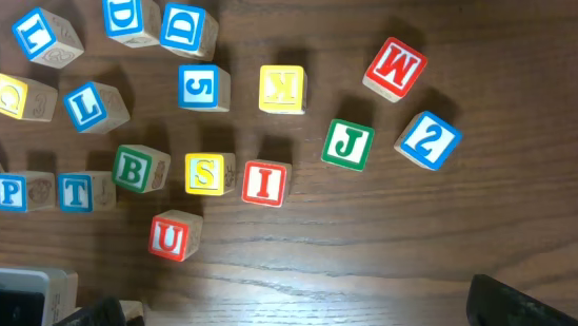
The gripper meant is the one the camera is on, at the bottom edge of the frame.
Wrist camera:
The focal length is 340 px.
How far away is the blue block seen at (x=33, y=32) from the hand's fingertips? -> about 29.8 cm
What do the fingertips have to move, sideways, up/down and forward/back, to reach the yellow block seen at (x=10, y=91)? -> left 22.0 cm, up 2.9 cm, forward 20.4 cm
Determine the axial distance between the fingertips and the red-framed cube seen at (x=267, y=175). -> about 15.5 cm
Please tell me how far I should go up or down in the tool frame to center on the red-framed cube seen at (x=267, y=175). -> down 2.3 cm
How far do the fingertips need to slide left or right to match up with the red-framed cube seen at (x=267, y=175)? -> left 1.3 cm
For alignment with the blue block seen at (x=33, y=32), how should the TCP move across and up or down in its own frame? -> left 19.5 cm, up 7.2 cm
